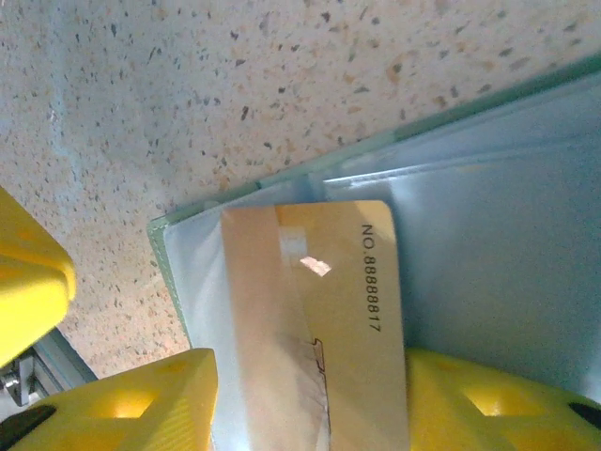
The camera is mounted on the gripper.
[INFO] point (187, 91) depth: 0.123 m
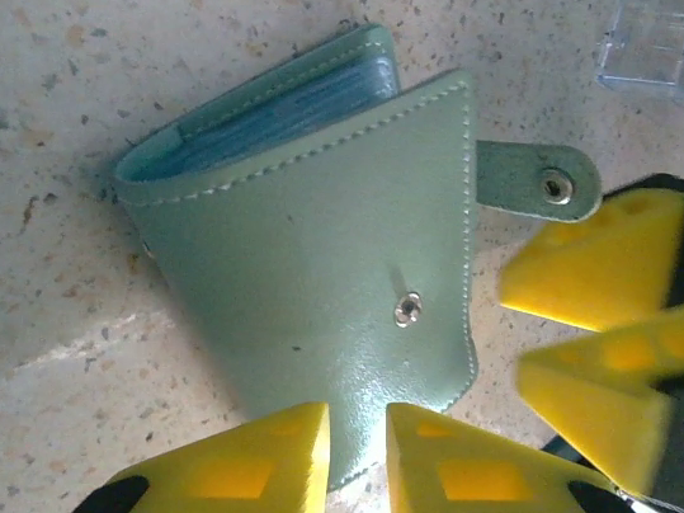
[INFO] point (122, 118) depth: 0.097 m
